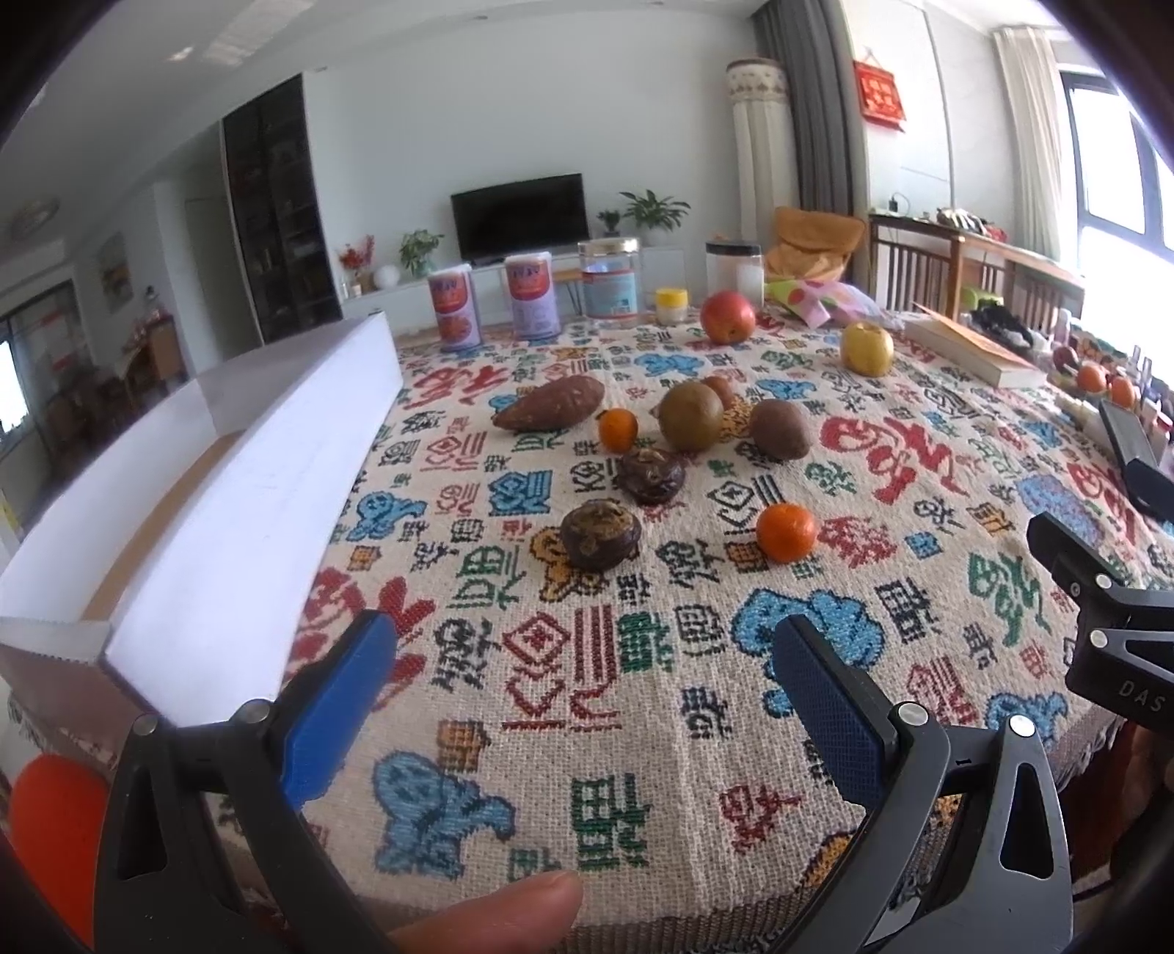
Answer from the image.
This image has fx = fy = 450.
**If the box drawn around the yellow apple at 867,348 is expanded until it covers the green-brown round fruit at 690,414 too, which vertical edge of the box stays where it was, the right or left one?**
right

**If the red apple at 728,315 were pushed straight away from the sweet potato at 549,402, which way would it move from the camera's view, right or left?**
right

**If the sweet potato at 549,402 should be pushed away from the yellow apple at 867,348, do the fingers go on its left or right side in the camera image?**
right

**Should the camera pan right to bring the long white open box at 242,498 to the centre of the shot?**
no

